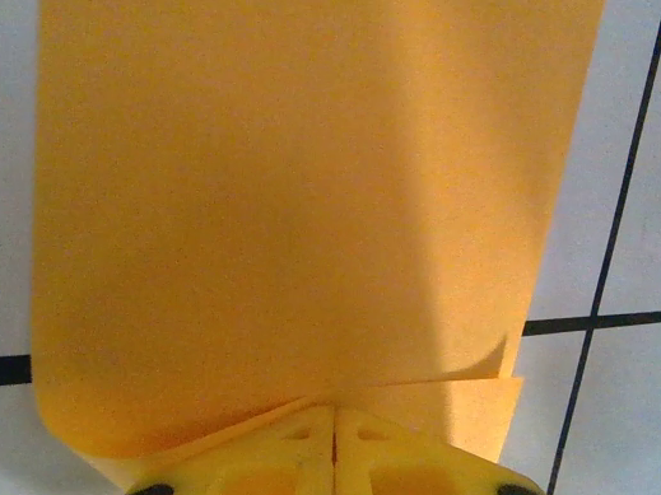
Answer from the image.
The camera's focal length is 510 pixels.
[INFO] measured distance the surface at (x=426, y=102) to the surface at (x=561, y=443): 11.1 centimetres.
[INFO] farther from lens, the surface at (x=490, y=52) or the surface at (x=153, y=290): The surface at (x=490, y=52).
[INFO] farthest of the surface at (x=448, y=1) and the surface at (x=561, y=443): The surface at (x=561, y=443).
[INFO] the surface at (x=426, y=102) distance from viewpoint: 8.9 centimetres.
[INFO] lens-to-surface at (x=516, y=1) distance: 9.6 centimetres.
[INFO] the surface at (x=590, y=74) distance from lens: 11.5 centimetres.
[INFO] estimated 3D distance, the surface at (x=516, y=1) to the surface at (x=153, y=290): 8.5 centimetres.
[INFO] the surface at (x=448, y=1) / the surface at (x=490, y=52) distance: 1.4 centimetres.
